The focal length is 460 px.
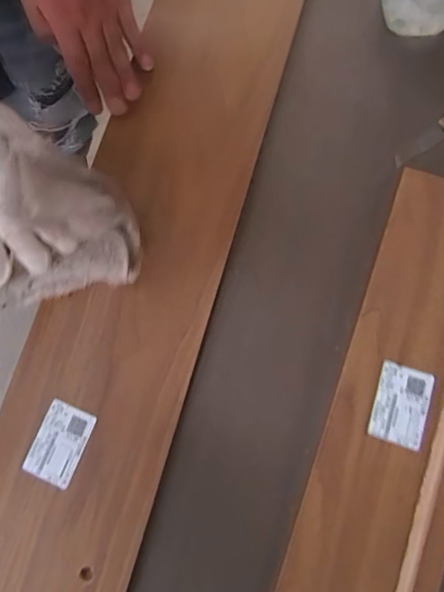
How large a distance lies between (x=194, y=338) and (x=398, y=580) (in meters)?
0.235

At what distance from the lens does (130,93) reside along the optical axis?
41.8 cm

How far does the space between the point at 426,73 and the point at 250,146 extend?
0.655ft

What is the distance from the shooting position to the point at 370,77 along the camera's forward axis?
481mm

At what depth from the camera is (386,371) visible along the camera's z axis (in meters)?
0.401

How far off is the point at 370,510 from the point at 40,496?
0.257 metres

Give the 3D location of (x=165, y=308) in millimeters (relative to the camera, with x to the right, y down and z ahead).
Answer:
(-50, 10, 391)

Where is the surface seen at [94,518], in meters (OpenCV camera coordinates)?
(-0.102, 0.175, 0.354)

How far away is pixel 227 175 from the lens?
0.418 meters

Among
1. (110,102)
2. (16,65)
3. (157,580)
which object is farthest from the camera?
(16,65)

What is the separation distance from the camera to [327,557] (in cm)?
36.7

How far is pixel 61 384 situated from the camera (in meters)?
0.371

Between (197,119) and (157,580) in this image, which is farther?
(197,119)

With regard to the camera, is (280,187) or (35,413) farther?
(280,187)

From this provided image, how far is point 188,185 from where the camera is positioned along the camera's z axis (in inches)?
16.27

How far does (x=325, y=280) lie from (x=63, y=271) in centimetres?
22.9

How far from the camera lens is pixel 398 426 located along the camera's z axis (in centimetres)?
39.2

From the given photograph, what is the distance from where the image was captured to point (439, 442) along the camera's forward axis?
394mm

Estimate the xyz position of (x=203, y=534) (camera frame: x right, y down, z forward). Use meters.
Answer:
(-0.017, 0.191, 0.372)

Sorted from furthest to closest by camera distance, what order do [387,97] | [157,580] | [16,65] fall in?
[16,65] > [387,97] > [157,580]

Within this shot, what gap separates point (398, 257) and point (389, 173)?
87mm

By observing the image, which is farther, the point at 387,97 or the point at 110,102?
the point at 387,97

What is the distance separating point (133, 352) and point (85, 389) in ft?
0.165
